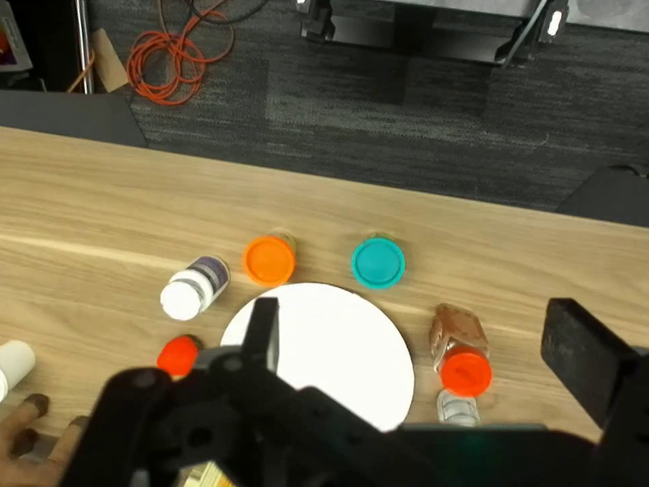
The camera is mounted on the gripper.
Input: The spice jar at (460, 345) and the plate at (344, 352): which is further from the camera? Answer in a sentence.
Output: That's the plate.
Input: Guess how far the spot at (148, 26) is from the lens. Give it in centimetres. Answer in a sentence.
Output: The depth is 153.3 cm.
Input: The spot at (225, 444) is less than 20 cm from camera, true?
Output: yep
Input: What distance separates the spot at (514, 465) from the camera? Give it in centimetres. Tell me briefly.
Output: About 8.6 cm from the camera.
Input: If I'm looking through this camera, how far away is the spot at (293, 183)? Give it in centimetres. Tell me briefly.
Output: Estimated at 51.6 cm.
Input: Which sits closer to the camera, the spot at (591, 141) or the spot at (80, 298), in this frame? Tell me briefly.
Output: The spot at (80, 298), by the look of it.
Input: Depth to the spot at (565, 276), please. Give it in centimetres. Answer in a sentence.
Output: It's 50.4 cm away.
